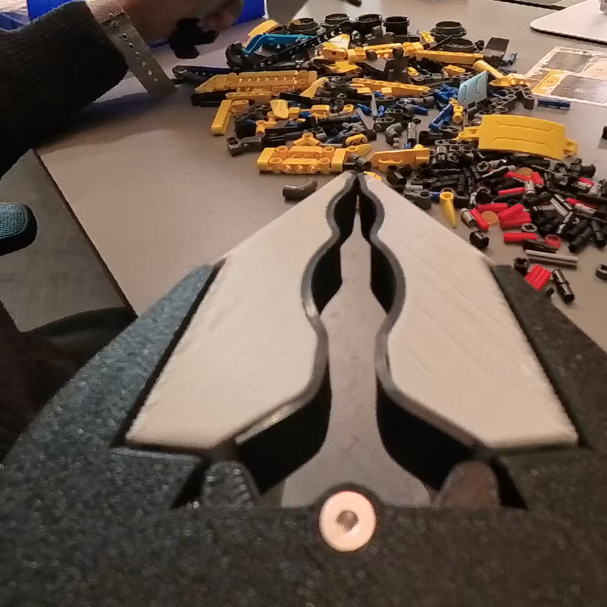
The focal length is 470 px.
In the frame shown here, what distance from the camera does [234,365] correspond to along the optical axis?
0.080 meters

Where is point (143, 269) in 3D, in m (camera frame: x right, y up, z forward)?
(-0.079, 0.020, 0.249)

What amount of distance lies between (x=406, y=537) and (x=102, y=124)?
42.3 centimetres

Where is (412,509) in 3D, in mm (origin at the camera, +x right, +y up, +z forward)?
(13, -23, 57)

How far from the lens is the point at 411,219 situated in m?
0.107

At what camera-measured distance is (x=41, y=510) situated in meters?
0.066

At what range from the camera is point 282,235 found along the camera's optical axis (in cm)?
10.6

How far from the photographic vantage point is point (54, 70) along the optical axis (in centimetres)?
36.9

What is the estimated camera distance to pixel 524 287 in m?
0.087

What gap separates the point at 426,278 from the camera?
92mm

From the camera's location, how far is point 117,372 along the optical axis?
8.1 centimetres

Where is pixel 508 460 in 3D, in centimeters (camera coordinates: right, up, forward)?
(2.8, -2.0, 6.4)

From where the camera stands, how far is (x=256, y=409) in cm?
7.3
